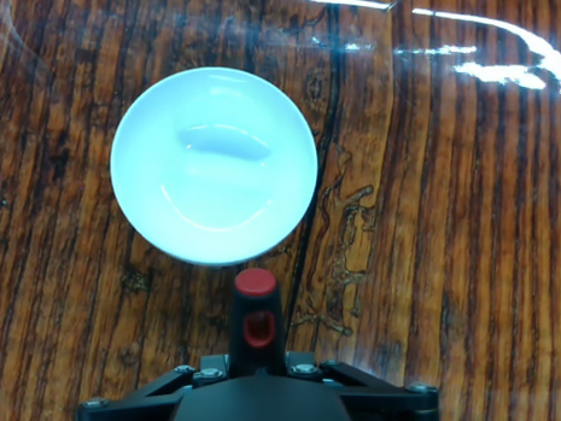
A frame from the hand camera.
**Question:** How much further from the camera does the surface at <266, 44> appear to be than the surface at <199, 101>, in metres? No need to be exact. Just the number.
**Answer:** 0.07

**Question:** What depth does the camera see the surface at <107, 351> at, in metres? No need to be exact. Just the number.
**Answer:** 0.44

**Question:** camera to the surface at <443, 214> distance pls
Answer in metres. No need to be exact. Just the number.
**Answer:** 0.50

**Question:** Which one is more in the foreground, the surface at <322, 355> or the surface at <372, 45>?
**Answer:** surface at <322, 355>

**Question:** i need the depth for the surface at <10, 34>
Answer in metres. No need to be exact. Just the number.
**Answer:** 0.49

